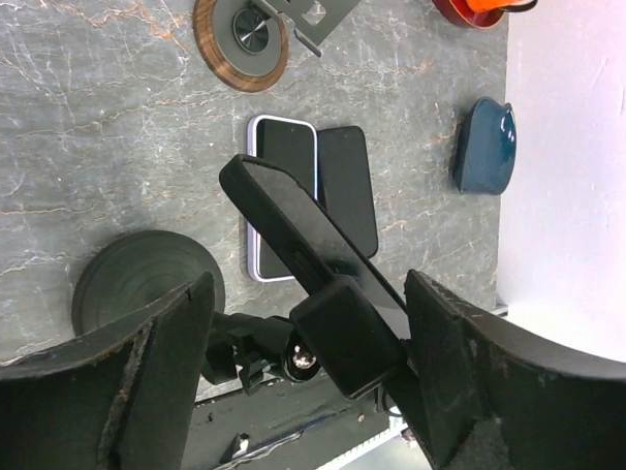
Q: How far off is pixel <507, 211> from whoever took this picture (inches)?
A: 29.8in
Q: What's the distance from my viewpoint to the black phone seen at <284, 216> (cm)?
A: 14.1cm
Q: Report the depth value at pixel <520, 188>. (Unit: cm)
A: 74.1cm
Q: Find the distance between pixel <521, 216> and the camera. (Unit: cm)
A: 74.0cm
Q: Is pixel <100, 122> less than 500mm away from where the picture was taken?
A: yes
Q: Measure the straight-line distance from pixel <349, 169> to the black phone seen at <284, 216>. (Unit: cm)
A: 30.6cm
